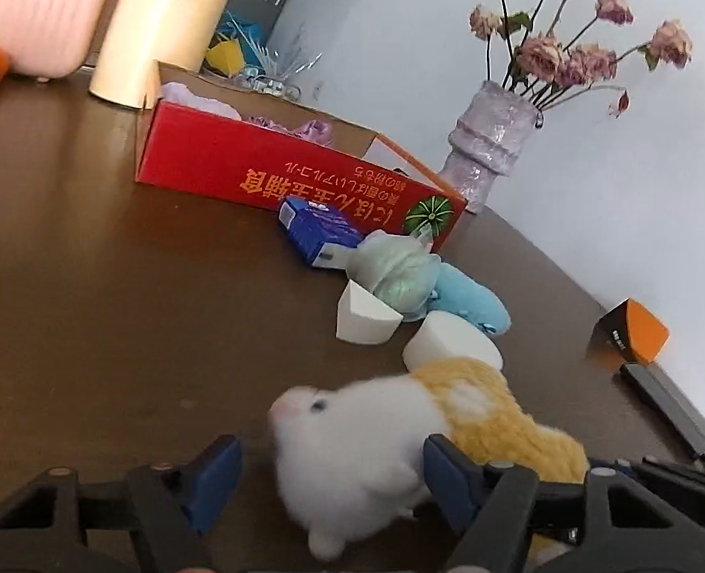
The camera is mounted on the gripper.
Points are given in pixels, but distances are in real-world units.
The straight-line distance between pixel (174, 4) and pixel (382, 437) is 0.541 m.
Of pixel (174, 4) and pixel (97, 336), the shallower in depth is pixel (97, 336).
Pixel (389, 92) lies at a distance from pixel (97, 336) of about 1.563 m.
Seen from the camera, pixel (59, 302) lies at a depth of 0.196 m.
The distance from the camera to pixel (150, 405) is 0.176 m.
The distance between the lens and pixel (272, 270) is 0.316 m.
As far as I can tell, pixel (389, 92) is 1.560 m from the camera.
Straight-line distance, pixel (272, 270) to pixel (59, 302): 0.150 m.
